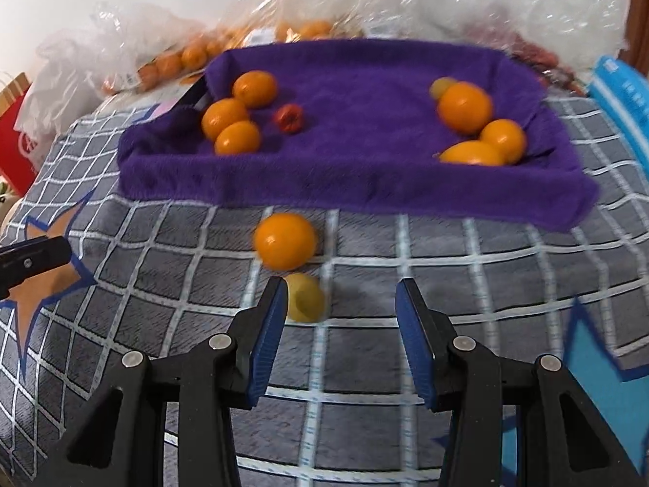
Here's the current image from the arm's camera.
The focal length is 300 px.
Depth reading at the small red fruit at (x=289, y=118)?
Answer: 23 centimeters
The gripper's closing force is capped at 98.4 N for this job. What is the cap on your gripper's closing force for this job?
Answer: My gripper's closing force is capped at 98.4 N.
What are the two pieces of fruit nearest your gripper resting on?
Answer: A grey checked cloth with star shapes
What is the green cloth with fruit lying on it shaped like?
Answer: The cloth with fruit on it is purple, not green, and it is shaped like a shallow tray with raised edges.
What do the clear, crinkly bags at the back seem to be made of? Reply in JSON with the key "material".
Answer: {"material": "plastic"}
